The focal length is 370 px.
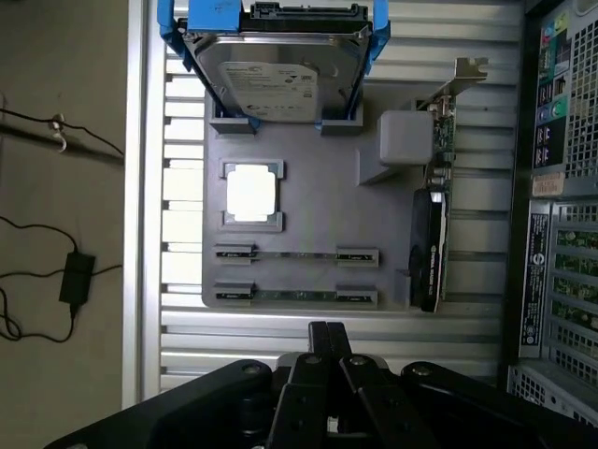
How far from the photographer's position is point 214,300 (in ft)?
1.125

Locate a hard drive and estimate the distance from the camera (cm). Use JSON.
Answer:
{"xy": [276, 66], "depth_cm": 21.8}

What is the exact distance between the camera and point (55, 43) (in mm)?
1243

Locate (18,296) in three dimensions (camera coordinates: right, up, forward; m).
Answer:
(-0.957, -0.230, 1.242)

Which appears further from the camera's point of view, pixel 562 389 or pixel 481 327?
pixel 481 327

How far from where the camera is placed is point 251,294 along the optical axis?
0.329 meters

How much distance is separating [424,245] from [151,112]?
274 millimetres

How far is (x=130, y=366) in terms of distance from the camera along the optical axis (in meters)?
0.352

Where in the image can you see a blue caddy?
(216,12)

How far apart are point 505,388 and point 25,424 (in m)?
1.557

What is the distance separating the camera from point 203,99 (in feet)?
1.135

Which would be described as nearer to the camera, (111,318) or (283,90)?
(283,90)

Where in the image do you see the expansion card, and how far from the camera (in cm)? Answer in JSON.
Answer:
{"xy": [431, 239], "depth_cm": 26.5}

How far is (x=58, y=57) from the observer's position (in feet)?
4.077

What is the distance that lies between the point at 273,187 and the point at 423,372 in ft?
0.794

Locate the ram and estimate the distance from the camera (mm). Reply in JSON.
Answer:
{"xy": [296, 296], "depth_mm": 340}

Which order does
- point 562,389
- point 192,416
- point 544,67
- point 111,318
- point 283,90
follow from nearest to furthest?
point 192,416
point 283,90
point 562,389
point 544,67
point 111,318

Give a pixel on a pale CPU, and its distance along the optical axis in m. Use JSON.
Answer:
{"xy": [252, 194], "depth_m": 0.325}

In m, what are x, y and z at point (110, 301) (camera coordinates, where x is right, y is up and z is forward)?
(-0.630, -0.245, 1.228)

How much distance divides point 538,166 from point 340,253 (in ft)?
0.612

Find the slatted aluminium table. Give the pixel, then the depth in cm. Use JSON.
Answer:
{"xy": [177, 328], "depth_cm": 35.7}

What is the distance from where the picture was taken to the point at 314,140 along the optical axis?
33.5 centimetres

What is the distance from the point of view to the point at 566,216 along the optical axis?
30.2 centimetres
